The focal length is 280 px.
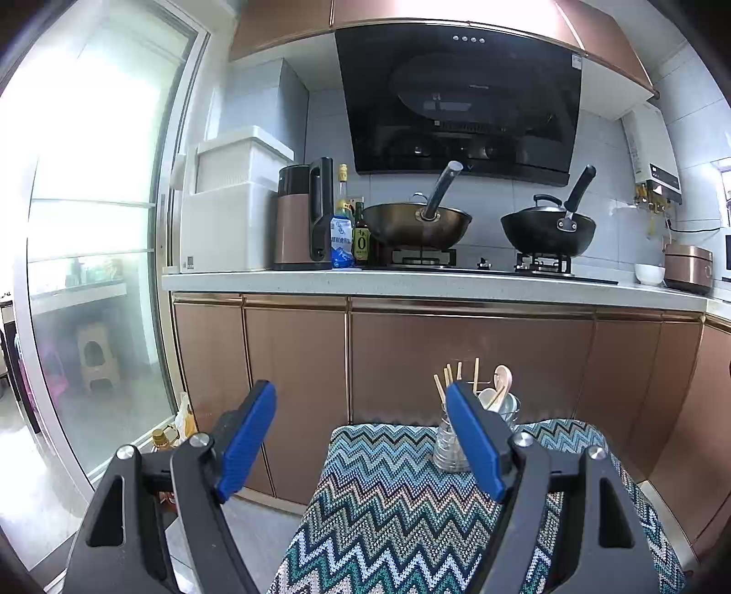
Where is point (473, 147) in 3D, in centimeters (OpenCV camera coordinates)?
(41.5, -59.8, 87.0)

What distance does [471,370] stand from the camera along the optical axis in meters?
0.547

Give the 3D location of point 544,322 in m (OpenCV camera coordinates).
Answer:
(0.380, 0.032, 0.497)

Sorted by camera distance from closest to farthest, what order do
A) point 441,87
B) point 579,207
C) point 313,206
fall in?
point 313,206, point 441,87, point 579,207

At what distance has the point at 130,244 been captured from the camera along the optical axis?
68.5cm

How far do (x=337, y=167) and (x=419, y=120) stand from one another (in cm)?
40.8

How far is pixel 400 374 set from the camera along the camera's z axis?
0.578m

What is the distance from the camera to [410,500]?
0.369 m

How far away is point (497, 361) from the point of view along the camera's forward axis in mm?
532

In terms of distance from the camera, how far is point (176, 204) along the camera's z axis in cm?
77.8

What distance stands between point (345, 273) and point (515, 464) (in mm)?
507

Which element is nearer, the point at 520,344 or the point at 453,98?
the point at 520,344

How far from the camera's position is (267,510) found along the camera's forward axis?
0.750 meters

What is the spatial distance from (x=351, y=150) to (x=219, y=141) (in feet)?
2.059

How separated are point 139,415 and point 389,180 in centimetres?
133.9

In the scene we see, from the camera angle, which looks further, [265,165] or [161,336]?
[161,336]

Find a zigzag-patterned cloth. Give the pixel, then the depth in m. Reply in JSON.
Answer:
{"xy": [393, 494], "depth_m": 0.384}

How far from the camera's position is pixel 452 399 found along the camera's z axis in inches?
4.42
